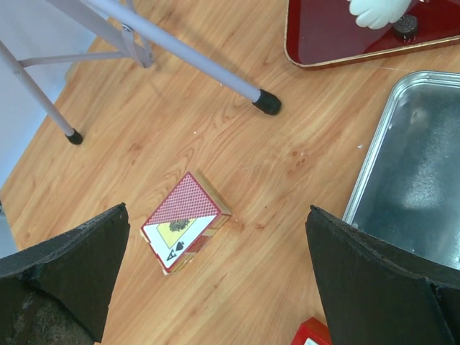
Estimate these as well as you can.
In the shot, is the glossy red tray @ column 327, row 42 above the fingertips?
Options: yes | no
yes
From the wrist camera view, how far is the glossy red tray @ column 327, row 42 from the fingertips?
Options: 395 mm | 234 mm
234 mm
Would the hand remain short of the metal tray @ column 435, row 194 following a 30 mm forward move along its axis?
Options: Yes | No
Yes
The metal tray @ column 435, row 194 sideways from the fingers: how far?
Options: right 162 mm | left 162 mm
right 162 mm
